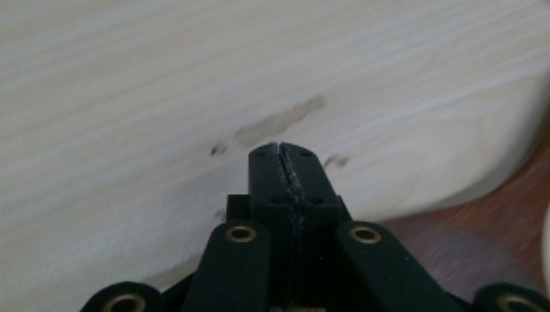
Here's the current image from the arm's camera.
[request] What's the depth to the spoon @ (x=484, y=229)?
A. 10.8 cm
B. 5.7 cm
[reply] A
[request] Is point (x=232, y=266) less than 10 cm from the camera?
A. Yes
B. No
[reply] A
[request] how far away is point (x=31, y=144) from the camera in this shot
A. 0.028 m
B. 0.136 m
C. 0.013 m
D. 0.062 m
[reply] B
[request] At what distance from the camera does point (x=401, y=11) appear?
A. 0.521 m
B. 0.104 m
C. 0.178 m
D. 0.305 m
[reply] C
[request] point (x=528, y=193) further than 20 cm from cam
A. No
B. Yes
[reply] A
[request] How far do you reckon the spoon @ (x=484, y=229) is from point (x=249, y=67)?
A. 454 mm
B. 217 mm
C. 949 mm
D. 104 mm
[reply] D
